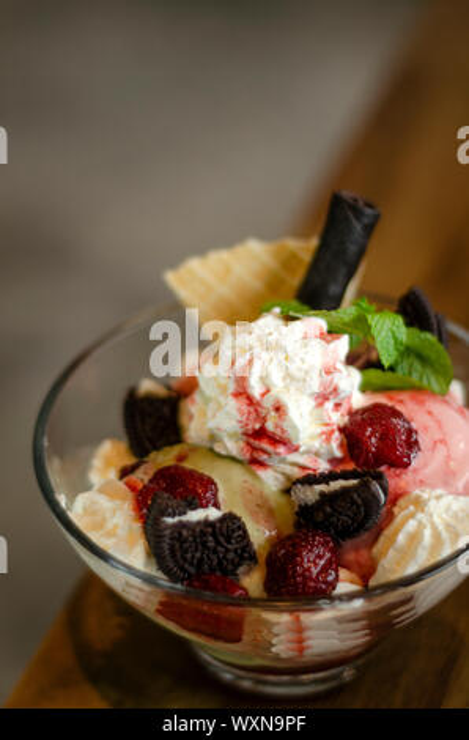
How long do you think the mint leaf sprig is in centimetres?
around 6.4 cm

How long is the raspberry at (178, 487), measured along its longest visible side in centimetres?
around 2.4 cm

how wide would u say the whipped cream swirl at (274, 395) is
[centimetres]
around 5.5 cm

